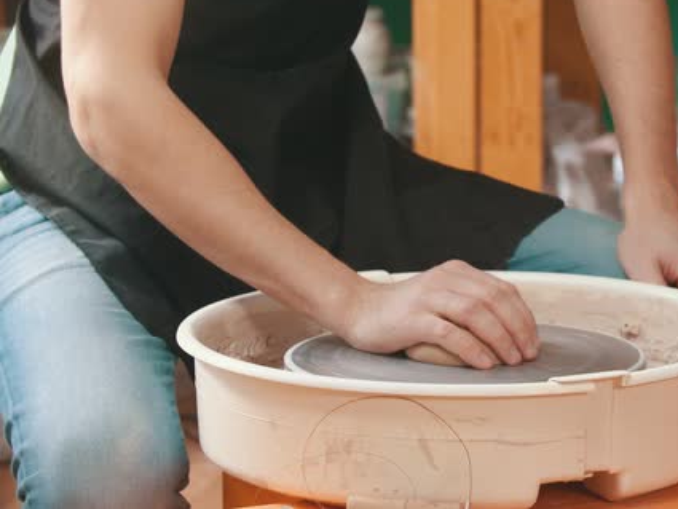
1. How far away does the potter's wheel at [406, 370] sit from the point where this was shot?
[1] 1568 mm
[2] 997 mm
1
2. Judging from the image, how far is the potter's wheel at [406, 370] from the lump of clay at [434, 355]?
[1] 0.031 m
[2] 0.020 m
1
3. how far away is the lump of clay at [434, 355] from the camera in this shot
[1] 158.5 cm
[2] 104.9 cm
1
